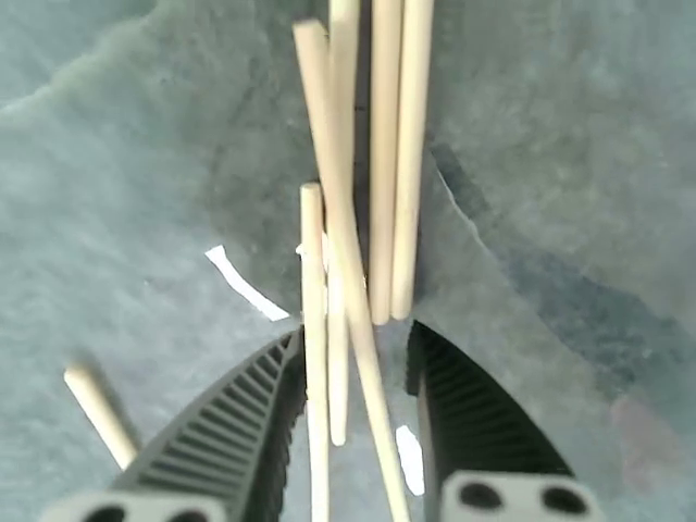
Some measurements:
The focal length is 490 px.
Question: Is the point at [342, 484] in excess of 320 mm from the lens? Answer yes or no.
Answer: No

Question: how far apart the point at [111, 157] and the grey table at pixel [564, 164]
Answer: Approximately 104 mm

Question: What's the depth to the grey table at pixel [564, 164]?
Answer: Approximately 116 mm

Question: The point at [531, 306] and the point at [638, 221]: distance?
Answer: Approximately 34 mm

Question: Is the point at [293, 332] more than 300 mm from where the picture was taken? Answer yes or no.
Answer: No

